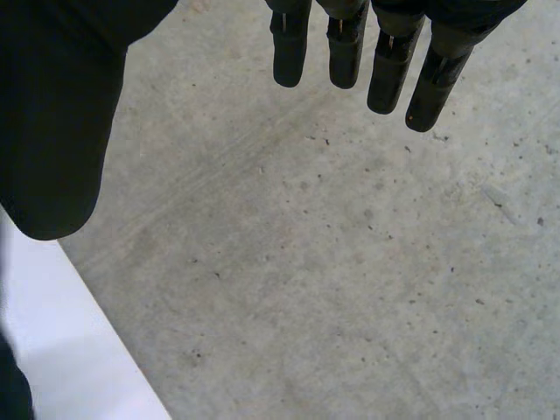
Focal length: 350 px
Compute the depth of the point at 400,278 in camera coordinates. In millimeters, please. Roughly is fine. Format: JSON
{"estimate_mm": 498}
How far is the point at 495,171 to the point at 400,278 in millimeters? Roughly is fine. Format: JSON
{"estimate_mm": 221}
The point at 495,171 — depth in millimeters? Roughly is fine. Format: JSON
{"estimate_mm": 519}
What depth would a depth sensor at the camera report for the point at 545,226 in millimeters? Roughly is fine. Format: JSON
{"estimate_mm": 502}
How much distance separates the camera from the point at 204,100 in millimeters? Roughly is fine. Format: JSON
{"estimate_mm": 559}
